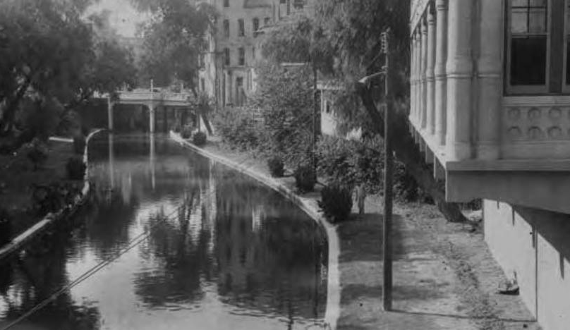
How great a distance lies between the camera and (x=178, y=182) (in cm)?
4602

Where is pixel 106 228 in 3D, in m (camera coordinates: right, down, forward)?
(-6.79, 2.40, 30.94)

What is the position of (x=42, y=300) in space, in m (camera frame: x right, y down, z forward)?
(-5.93, 3.30, 19.95)

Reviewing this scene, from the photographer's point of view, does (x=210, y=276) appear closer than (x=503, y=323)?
No

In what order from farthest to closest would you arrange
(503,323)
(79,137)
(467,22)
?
(79,137), (503,323), (467,22)

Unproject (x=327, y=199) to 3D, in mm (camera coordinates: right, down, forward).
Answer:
(1543, 1236, 29413)

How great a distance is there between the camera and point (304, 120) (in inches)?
1804

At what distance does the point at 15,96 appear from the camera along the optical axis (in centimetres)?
4070

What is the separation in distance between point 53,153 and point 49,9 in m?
28.7

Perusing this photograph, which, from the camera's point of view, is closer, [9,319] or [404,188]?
[9,319]

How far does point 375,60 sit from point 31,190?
59.2ft

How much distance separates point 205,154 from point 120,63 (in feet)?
33.6

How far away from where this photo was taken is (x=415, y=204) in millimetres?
31234

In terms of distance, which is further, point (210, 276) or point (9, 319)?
point (210, 276)

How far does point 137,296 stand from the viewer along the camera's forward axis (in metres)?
20.2

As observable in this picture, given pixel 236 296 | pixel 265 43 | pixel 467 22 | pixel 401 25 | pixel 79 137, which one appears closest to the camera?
pixel 467 22

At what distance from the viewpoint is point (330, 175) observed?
128 feet

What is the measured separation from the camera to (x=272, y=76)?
48337 mm

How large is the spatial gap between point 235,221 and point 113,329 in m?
15.4

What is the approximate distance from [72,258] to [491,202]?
12692 mm

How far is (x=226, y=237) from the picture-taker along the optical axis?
2900cm

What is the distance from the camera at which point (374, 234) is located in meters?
26.1

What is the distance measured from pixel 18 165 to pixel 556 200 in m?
40.9
